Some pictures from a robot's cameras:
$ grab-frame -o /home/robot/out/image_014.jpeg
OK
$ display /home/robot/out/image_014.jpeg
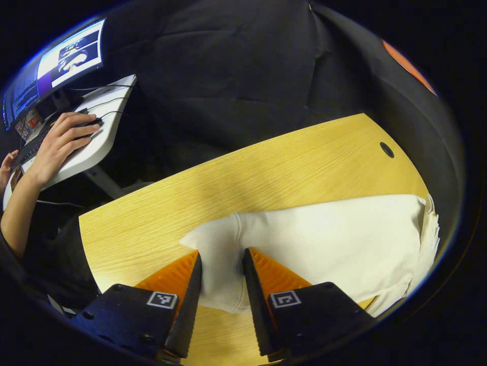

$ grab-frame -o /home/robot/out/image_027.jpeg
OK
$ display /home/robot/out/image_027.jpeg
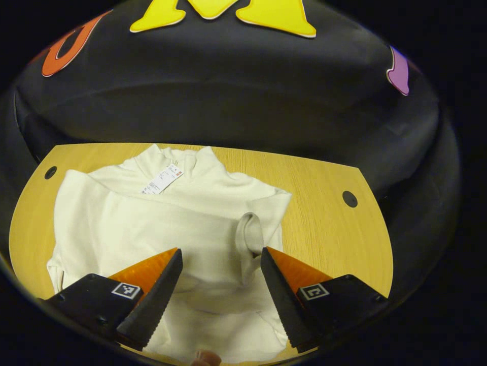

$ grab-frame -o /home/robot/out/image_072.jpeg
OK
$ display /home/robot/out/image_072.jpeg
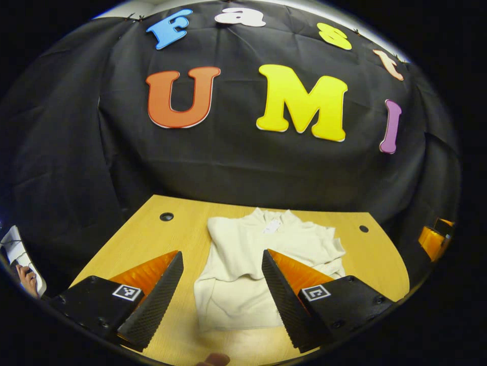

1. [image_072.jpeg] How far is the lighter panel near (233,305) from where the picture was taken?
26.0 centimetres.
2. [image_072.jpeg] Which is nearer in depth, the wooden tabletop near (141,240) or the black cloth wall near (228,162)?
The wooden tabletop.
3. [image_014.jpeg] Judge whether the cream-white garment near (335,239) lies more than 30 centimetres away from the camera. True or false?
False.
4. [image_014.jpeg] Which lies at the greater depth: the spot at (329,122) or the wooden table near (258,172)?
The spot at (329,122).
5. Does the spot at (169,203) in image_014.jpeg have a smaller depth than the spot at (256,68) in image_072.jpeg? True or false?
True.
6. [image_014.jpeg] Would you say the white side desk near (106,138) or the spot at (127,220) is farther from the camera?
The white side desk near (106,138).
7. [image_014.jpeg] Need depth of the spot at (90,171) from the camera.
38.0 centimetres.
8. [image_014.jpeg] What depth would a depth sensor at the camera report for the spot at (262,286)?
8.0 centimetres.
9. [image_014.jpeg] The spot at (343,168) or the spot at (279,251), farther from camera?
The spot at (343,168).
